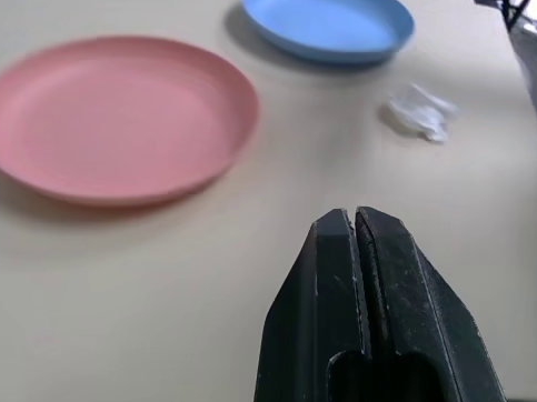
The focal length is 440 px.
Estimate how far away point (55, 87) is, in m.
0.344
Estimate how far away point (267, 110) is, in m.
0.367
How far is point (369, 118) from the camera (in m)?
0.381
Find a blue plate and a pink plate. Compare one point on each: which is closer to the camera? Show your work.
Blue plate: pixel (326, 18), depth ≈ 49.9 cm
Pink plate: pixel (126, 120), depth ≈ 32.9 cm
Compare the depths: 32.9 < 49.9
Closer to the camera: pink plate
